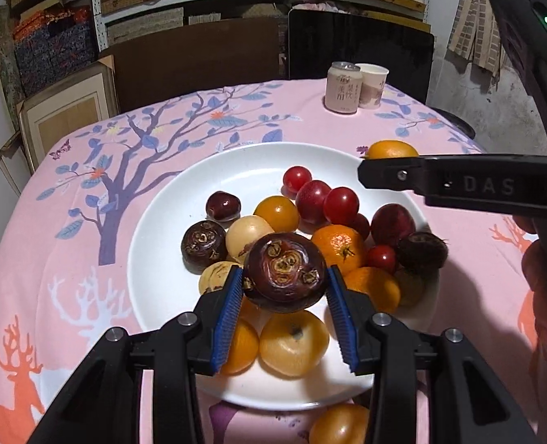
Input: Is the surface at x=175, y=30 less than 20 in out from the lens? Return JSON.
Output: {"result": false}
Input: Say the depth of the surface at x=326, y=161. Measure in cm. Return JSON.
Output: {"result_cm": 26.7}
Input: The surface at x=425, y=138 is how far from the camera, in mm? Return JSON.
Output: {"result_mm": 362}
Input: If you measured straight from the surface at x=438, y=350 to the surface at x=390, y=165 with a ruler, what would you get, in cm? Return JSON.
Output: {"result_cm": 9.9}
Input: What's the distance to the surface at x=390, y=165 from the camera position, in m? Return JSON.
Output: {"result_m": 0.125}
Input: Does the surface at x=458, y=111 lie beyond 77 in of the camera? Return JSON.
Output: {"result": false}
